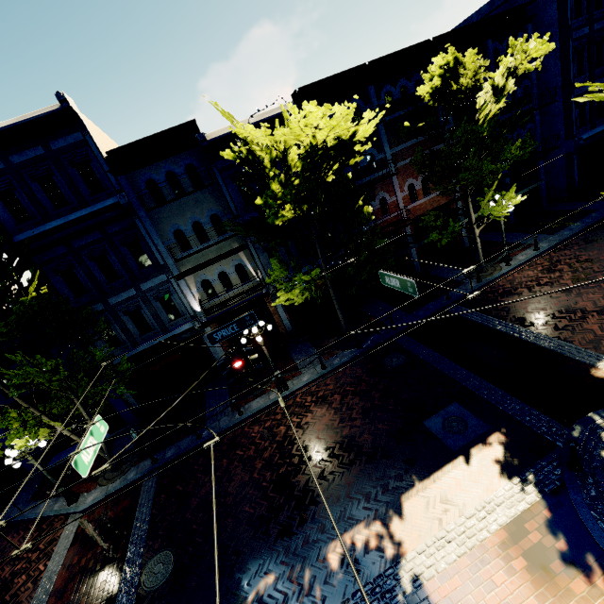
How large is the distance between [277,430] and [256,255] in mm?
8798

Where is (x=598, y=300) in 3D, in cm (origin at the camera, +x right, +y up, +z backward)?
(1141, 5, -1161)

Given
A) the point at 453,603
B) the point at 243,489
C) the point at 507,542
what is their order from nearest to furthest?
the point at 453,603, the point at 507,542, the point at 243,489

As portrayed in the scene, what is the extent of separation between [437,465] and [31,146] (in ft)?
62.1

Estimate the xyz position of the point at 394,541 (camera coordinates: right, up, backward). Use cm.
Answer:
(222, -572, -722)

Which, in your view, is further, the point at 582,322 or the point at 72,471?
the point at 72,471

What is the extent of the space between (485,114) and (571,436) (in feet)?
41.4

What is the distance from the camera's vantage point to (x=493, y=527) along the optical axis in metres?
6.75

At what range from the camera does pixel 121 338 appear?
1545cm

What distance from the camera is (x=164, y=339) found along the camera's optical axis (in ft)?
51.5

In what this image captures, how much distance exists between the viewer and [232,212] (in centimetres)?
1523

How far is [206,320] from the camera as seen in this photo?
1628 centimetres

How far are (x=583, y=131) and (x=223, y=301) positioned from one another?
2569 centimetres

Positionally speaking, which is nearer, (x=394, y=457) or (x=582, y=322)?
(x=394, y=457)

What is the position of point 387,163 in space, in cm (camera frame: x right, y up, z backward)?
(477, 773, -1688)

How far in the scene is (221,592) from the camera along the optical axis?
7.68m

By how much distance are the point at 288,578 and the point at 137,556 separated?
17.7 ft

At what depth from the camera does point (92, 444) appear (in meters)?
7.00

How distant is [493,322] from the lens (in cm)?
1280

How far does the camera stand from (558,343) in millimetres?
10508

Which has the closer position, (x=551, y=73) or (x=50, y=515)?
(x=50, y=515)

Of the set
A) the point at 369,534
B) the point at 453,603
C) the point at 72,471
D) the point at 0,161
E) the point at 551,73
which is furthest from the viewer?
the point at 551,73

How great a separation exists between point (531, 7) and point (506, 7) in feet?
5.83
